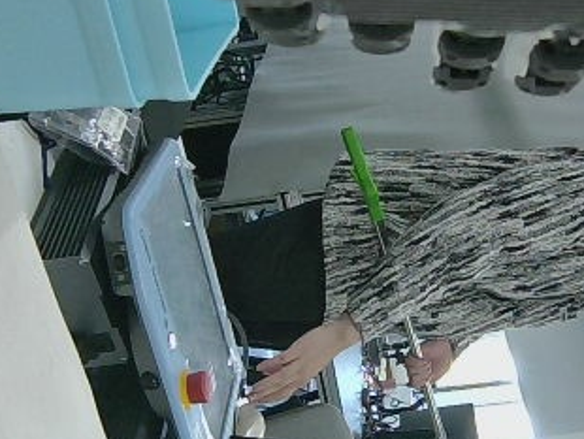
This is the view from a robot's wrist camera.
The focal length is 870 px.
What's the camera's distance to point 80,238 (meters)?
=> Roughly 0.683 meters from the viewpoint.
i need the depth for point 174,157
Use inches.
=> Depth: 33.4 inches.
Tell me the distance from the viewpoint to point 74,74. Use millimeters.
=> Roughly 536 millimeters.
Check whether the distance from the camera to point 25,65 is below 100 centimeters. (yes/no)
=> yes
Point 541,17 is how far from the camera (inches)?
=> I'd say 3.7 inches.
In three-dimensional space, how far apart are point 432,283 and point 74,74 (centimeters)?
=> Roughly 116.9 centimeters in a straight line.
